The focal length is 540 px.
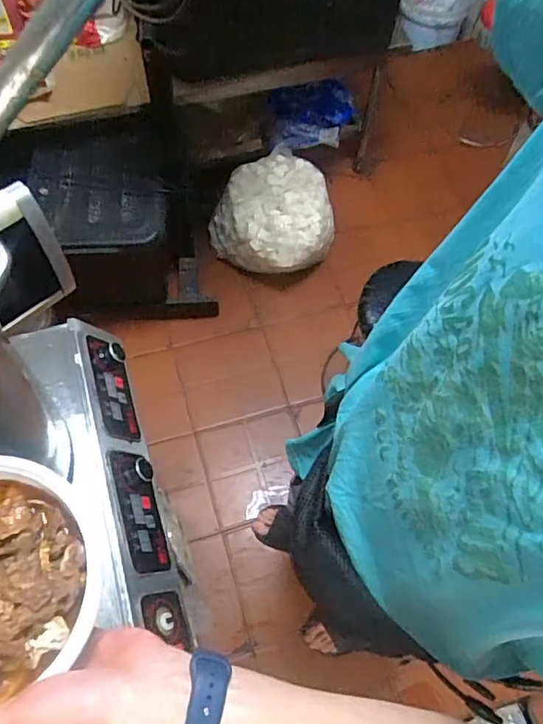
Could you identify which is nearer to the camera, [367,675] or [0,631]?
[0,631]

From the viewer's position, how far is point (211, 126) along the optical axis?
5.742 feet

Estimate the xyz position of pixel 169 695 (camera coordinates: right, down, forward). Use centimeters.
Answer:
(-6.1, 20.1, 32.8)

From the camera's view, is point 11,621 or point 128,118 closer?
point 11,621

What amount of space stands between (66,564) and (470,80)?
2.28m

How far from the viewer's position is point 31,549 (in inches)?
14.92

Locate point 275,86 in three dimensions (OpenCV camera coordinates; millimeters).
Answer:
(13, -868, 1714)

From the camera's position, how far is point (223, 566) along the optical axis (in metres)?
1.39

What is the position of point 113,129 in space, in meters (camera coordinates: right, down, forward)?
(-0.469, -0.692, 1.617)

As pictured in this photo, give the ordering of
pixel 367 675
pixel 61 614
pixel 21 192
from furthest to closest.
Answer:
pixel 367 675 > pixel 21 192 > pixel 61 614

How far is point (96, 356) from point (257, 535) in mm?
864

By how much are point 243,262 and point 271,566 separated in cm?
98.9

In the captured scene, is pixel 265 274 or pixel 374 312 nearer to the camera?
pixel 374 312

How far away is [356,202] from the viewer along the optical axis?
6.852 ft

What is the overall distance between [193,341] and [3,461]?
135.7 centimetres

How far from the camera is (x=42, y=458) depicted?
685 millimetres

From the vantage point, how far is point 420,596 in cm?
41.6

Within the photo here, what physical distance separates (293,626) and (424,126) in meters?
1.79

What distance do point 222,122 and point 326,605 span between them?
1461 mm

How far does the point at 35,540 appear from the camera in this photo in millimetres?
384

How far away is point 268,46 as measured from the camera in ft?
4.94

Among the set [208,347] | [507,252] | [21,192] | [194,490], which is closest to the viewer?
[507,252]

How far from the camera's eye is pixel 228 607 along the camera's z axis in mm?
1323
